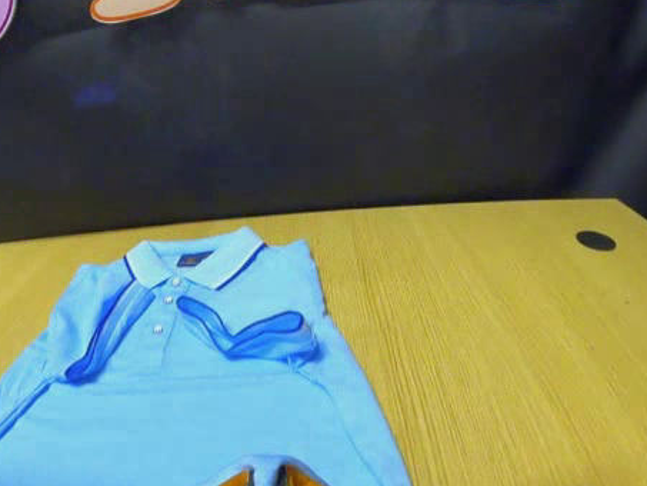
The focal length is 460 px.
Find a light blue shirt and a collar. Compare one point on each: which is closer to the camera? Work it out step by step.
Light blue shirt: pixel (184, 382), depth ~ 34.8 cm
Collar: pixel (153, 258), depth ~ 53.3 cm
Comparison: 34.8 < 53.3
Answer: light blue shirt
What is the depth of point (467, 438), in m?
0.264
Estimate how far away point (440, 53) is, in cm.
48.2
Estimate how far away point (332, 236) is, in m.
0.544
